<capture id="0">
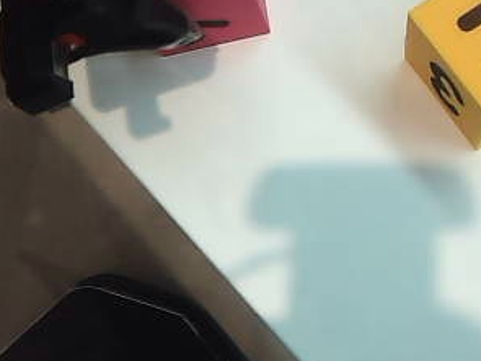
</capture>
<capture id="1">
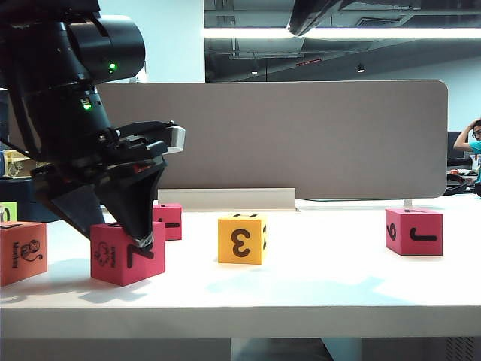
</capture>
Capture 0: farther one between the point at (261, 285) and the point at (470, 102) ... The point at (261, 285).
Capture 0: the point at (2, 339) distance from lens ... 43.7 inches.
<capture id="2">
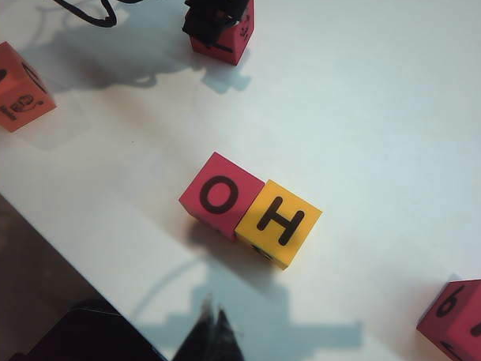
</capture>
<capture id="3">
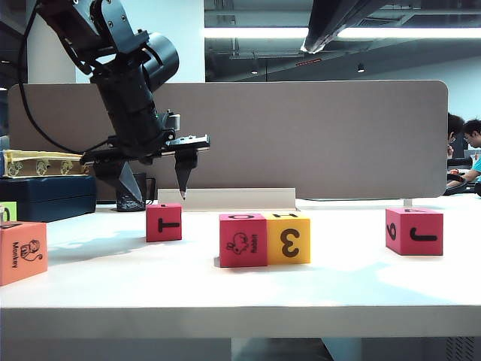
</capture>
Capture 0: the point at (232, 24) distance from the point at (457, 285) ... 5.6 inches.
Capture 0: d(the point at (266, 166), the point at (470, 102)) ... 3.6 inches.
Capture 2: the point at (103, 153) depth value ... 14.0 inches.
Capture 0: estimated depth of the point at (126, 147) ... 13.1 inches.
